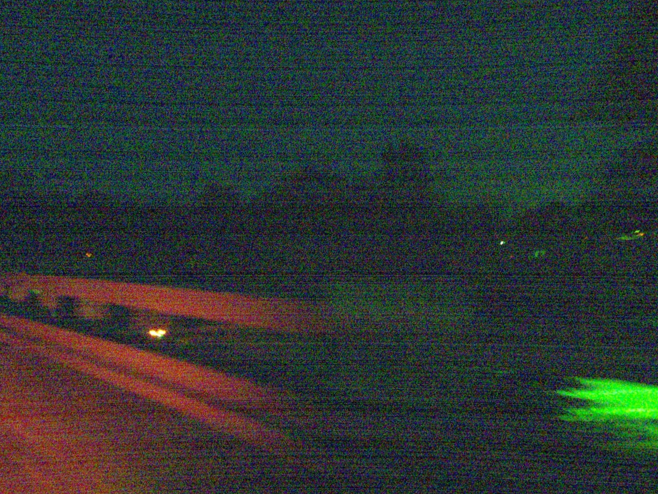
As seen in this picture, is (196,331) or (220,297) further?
(220,297)

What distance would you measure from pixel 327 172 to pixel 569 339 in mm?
55849

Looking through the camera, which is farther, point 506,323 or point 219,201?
point 219,201

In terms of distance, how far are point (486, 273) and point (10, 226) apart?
248 feet

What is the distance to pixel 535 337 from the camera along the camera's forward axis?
8357 millimetres

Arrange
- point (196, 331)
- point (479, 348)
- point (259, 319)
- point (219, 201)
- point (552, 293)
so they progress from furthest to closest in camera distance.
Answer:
point (219, 201)
point (259, 319)
point (552, 293)
point (479, 348)
point (196, 331)

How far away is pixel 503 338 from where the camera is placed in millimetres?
8319

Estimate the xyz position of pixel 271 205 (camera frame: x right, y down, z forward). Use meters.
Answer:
(-6.56, -4.63, 58.61)

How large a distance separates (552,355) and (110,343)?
152ft

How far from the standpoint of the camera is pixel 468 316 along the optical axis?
7797 millimetres

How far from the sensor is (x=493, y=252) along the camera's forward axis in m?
8.69

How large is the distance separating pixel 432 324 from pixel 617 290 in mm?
7333

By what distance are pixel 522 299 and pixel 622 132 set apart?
6170 millimetres

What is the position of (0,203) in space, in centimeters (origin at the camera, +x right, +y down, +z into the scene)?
(-5001, -649, 7737)

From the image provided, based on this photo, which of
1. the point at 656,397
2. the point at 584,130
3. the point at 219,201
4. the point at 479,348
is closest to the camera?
the point at 656,397

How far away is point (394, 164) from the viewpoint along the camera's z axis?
64.2 metres

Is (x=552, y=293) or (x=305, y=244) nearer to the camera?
(x=552, y=293)

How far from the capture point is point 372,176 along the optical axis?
6923cm

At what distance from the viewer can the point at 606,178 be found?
38.8 ft

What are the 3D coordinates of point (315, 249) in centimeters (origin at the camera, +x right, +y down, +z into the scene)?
(-155, 21, 5585)

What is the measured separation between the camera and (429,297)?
849cm

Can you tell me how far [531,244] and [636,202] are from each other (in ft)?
12.4

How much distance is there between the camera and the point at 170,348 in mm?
34470
